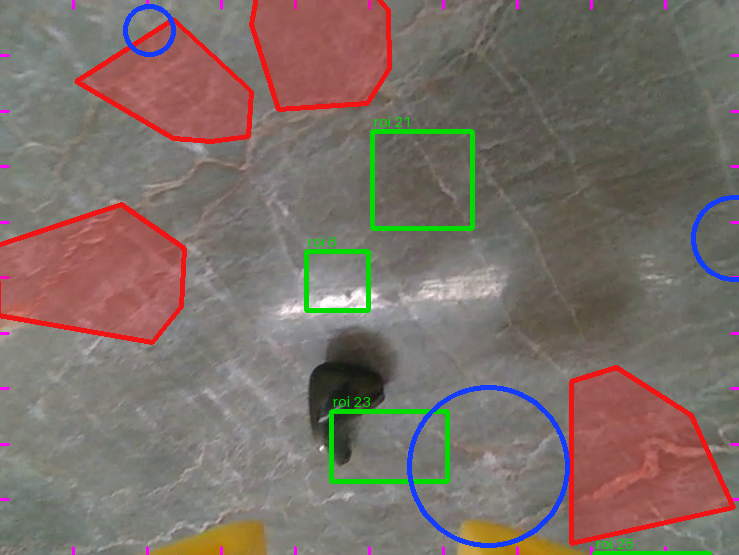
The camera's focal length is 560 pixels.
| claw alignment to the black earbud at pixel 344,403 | Left 0.00m, up 0.01m. |
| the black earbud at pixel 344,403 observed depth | 0.12m. |
